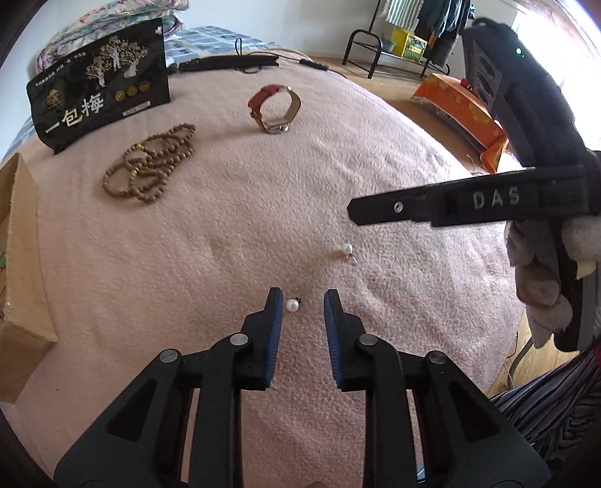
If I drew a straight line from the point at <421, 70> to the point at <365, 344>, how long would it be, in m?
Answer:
3.375
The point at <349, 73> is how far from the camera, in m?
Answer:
1.442
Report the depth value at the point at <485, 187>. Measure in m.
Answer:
0.065
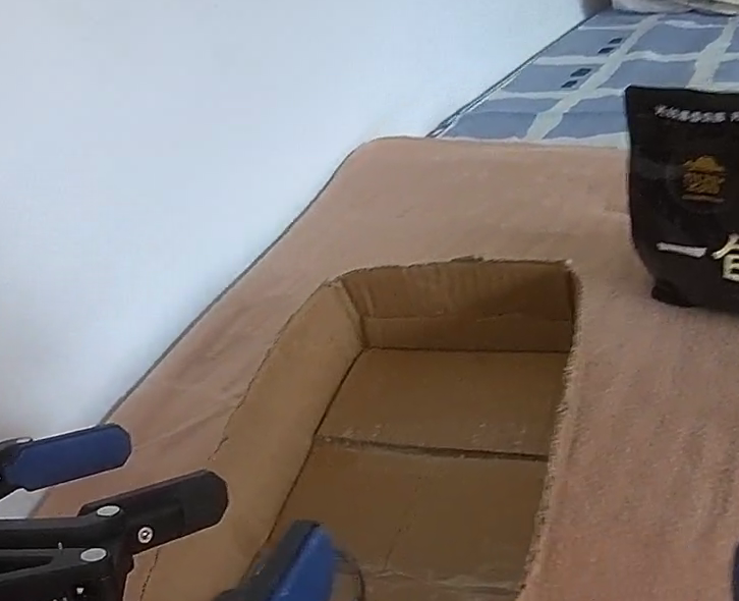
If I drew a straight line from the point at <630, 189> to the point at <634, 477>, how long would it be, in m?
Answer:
0.170
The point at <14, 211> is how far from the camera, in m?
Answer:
0.433
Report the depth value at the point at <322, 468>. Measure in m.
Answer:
0.361
